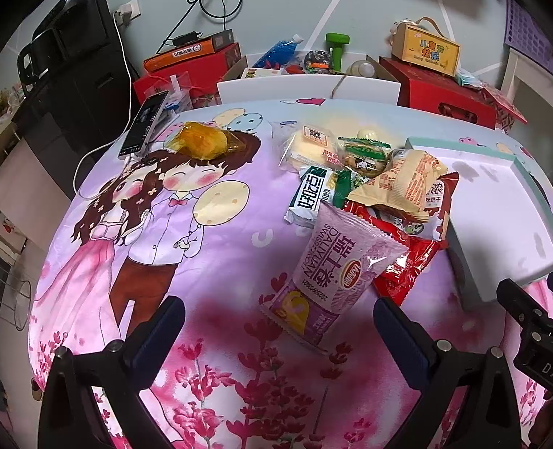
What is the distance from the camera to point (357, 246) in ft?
0.420

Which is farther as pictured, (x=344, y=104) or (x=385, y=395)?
(x=344, y=104)

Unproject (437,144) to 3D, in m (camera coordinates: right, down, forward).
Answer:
(0.239, -0.123, 0.254)

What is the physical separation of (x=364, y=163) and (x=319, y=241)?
4.67 inches

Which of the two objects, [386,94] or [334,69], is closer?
[386,94]

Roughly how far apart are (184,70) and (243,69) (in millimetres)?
194

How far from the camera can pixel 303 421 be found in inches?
4.63

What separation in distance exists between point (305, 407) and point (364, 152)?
0.812 feet

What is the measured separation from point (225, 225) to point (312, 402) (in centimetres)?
18.5

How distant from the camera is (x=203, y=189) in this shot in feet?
0.850

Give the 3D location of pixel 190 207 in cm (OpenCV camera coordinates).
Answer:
(-10.0, -2.1, 24.6)

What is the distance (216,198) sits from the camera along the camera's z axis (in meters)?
0.248

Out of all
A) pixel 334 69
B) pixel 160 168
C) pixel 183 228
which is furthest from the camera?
pixel 334 69

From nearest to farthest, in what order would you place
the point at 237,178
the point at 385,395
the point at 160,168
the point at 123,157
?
the point at 385,395 < the point at 237,178 < the point at 160,168 < the point at 123,157

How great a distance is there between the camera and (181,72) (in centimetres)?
47.7

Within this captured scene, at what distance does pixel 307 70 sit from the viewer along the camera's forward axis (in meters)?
0.548

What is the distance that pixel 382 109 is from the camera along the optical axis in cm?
35.9

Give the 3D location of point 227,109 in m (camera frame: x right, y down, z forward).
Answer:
(-0.097, -0.227, 0.392)

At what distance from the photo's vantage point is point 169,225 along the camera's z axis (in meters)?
0.237

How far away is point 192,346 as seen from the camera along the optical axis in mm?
160

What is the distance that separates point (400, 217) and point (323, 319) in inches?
3.78
